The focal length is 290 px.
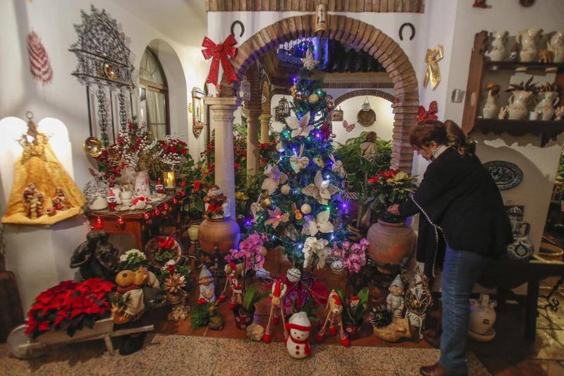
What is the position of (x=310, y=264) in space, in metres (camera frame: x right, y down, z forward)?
(0.26, 0.69, 2.68)

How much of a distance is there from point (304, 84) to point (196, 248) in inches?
96.2

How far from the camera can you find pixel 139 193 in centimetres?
336

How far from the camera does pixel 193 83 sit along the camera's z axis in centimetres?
611

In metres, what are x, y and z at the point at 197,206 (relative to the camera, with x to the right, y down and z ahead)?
(-1.13, 0.24, 3.92)

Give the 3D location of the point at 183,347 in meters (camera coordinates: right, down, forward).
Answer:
(-0.78, 1.26, 2.33)

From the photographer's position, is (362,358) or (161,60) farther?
(161,60)

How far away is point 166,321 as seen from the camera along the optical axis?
8.67 feet

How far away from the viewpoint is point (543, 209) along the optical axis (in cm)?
287

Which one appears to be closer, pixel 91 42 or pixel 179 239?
pixel 91 42

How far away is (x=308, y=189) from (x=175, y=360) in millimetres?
1747

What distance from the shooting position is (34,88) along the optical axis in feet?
8.43

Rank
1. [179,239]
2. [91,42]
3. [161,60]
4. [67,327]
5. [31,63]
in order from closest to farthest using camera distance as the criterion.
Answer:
[67,327]
[31,63]
[91,42]
[179,239]
[161,60]

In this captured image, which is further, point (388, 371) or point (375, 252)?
point (375, 252)

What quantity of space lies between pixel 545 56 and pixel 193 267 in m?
4.01

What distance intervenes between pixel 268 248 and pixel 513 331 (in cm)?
270

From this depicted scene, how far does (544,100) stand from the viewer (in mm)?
2432

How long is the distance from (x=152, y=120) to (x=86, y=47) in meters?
2.12

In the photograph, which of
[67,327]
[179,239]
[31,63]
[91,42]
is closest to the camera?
[67,327]

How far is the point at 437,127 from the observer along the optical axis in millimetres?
1965

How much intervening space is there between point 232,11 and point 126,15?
1.56 m

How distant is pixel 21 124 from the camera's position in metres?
2.38

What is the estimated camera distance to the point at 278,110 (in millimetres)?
8773
